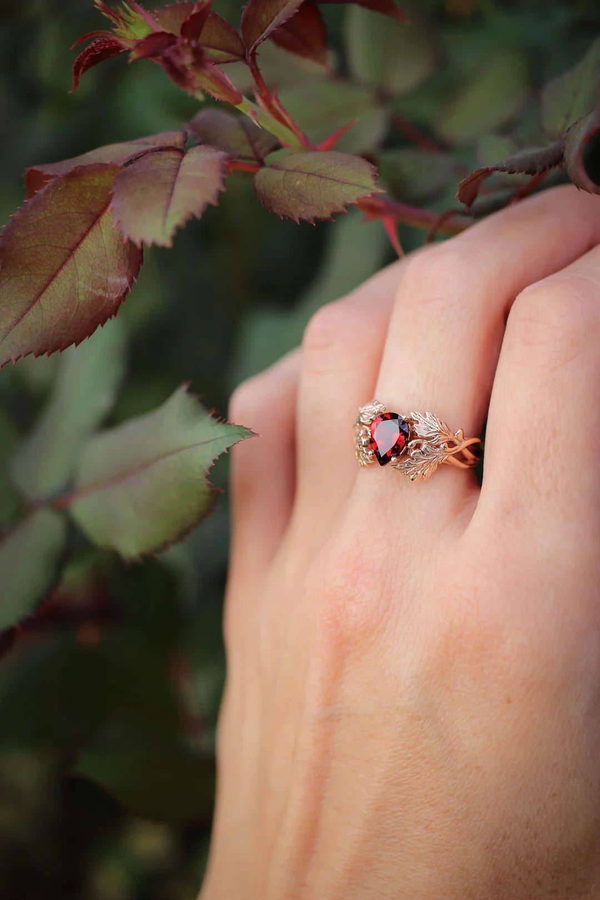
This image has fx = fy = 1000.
The direct distance between the green leaf at pixel (150, 476) and the ring at pixel (411, 442) works out to 5 cm.
From the viewpoint of this photo, the red gemstone at pixel (389, 436) is 15 cm away.
Side to side, the width of the green leaf at pixel (150, 476) is about 2 cm.
From the look of it, the ring at pixel (411, 442) is 15 cm from the camera.
The estimated length of the ring at pixel (411, 442) is 2 cm.
